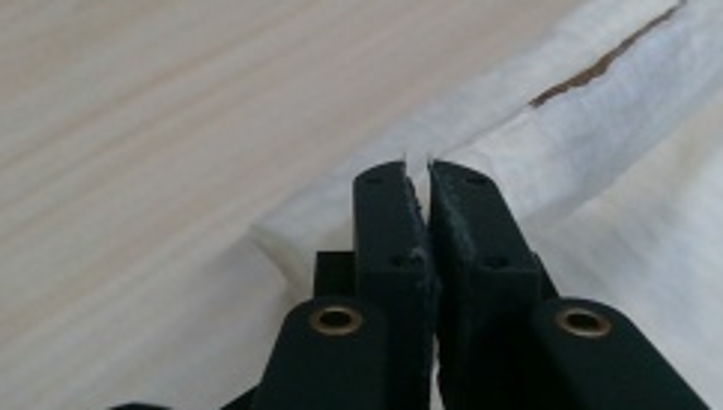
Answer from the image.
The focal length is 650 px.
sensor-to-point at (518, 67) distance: 21.6 centimetres
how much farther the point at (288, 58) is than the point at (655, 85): 7.6 centimetres
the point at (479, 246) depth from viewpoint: 8.1 centimetres
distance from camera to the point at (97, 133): 20.3 centimetres
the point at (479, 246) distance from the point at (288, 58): 15.6 centimetres
